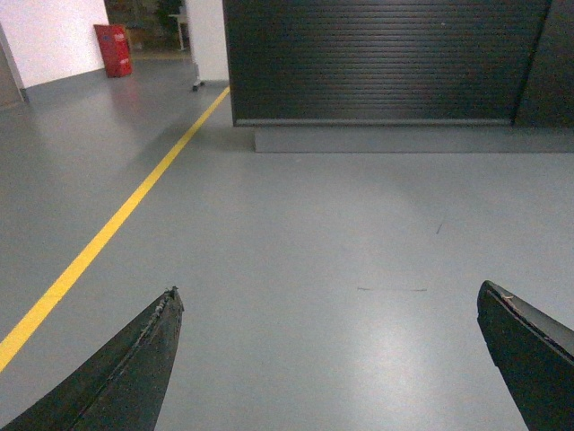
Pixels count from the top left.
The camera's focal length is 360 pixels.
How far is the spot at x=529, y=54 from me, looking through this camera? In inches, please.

About 62.3 in.

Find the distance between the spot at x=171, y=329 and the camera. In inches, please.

The spot at x=171, y=329 sits about 3.7 in away.

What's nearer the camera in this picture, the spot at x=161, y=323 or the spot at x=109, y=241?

The spot at x=161, y=323 is closer.

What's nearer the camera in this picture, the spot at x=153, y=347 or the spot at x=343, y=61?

The spot at x=153, y=347, it seems.

